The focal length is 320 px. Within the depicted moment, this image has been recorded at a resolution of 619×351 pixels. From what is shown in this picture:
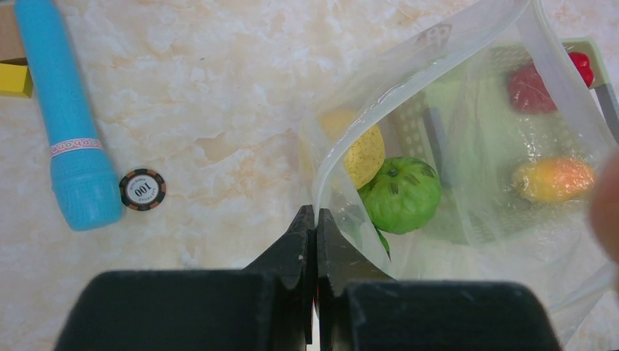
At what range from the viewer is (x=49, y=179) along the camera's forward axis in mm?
272

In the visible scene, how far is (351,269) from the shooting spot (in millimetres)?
79

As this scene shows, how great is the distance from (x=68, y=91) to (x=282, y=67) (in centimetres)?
20.4

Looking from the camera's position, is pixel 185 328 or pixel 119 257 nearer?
pixel 185 328

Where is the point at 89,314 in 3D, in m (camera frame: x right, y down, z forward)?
(-0.023, 0.014, 0.032)

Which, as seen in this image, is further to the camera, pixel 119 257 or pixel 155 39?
pixel 155 39

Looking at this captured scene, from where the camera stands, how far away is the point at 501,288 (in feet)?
0.109

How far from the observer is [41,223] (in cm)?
26.5

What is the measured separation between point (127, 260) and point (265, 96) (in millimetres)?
210

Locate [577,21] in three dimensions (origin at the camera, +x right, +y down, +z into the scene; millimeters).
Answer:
(460, -270, 546)

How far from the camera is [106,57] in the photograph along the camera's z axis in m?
0.304

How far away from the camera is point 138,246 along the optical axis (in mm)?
285

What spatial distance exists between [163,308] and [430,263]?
36.7 centimetres

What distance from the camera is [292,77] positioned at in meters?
0.360

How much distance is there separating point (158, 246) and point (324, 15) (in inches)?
12.65

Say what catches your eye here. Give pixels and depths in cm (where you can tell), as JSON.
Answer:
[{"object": "melon", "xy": [401, 193], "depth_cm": 26.2}, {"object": "zip-top bag", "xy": [496, 241]}]

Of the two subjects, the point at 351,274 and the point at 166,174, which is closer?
the point at 351,274

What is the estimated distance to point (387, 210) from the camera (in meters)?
0.265
